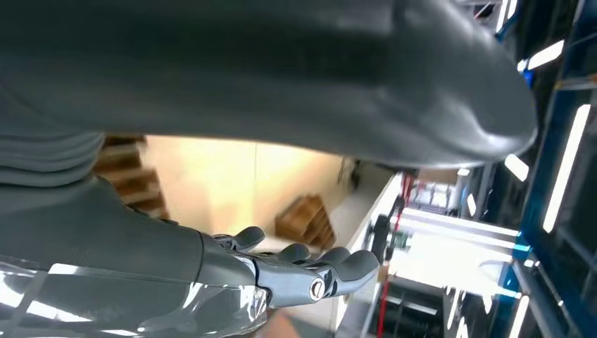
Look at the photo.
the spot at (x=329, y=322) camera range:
81.9 centimetres
